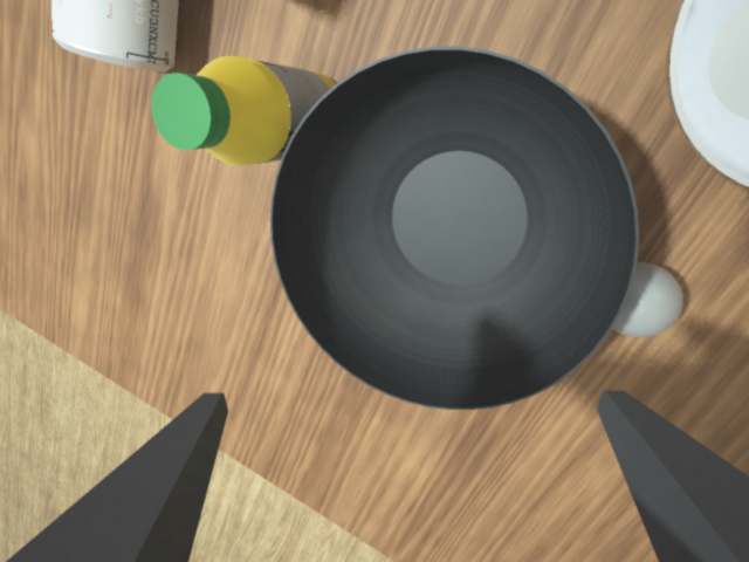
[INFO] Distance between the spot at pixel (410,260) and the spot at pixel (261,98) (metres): 0.13 meters
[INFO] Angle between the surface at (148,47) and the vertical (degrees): 14°
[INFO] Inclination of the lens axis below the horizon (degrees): 62°
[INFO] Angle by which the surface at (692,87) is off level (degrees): 56°
